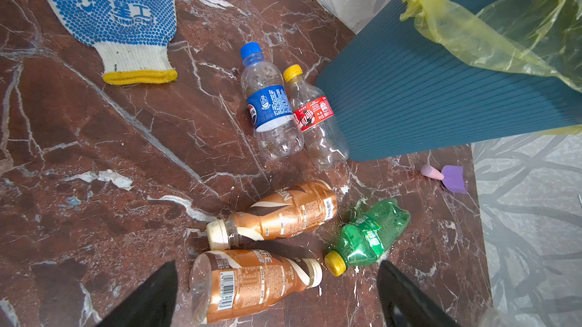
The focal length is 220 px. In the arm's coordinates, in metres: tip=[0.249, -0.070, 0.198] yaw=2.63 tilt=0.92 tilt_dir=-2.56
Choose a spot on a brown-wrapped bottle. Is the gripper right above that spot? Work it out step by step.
Brown-wrapped bottle: at (253, 285)
Going straight down, the gripper lands at: (187, 247)
Error right in the picture: about 0.053 m
Error up in the picture: about -0.032 m
Picture right, in the arm's axes = (cos(yaw), sin(yaw)) = (cos(2.63), sin(2.63)) = (-0.872, 0.490)
Picture up, in the arm's axes = (-sin(yaw), cos(yaw)) = (-0.490, -0.872)
Move = error right * picture right + error up * picture up = 0.053 * (-0.872, 0.490) + (-0.032) * (-0.490, -0.872) = (-0.031, 0.054) m
New position = tip + move = (0.249, -0.070) + (-0.031, 0.054) = (0.218, -0.016) m
Length of the move = sqrt((-0.031)^2 + 0.054^2) = 0.062 m
Lined up (within 0.02 m)? 0.062 >= 0.02, so no
